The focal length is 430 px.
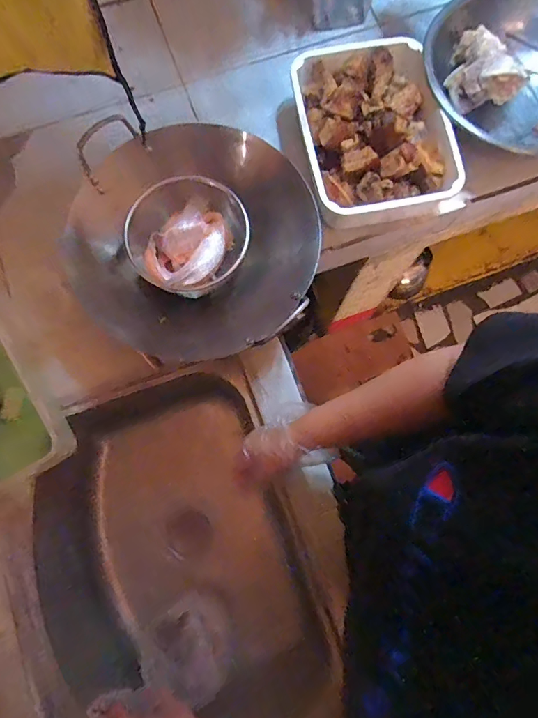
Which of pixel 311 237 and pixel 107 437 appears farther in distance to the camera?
pixel 107 437

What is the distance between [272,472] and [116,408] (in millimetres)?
443

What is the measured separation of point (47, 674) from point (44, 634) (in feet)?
0.175

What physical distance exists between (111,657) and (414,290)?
131.9cm

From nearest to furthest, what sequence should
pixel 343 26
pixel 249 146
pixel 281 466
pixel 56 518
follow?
pixel 281 466 < pixel 249 146 < pixel 56 518 < pixel 343 26

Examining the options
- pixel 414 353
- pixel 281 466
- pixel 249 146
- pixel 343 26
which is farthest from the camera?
pixel 414 353

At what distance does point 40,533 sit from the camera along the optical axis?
68.5cm

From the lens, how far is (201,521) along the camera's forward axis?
861mm

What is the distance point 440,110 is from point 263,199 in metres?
0.333

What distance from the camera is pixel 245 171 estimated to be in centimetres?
64.1

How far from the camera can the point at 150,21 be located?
2.793 ft

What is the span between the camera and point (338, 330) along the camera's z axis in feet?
4.700

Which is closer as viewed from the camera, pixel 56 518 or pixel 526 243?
pixel 56 518

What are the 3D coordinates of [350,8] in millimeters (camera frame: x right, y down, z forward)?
(154, -659, 810)

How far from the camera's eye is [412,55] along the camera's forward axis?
71.8cm

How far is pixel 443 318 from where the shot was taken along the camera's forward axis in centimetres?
154.7

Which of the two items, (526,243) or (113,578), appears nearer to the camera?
(113,578)

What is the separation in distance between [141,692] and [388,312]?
48.95 inches

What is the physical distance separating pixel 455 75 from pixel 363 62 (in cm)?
18.4

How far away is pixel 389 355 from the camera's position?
149.6 centimetres

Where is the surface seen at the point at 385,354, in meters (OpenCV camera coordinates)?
(0.403, -0.016, 1.492)

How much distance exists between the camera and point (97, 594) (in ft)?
2.441

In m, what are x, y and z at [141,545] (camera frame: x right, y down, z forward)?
(-0.245, 0.359, 0.828)
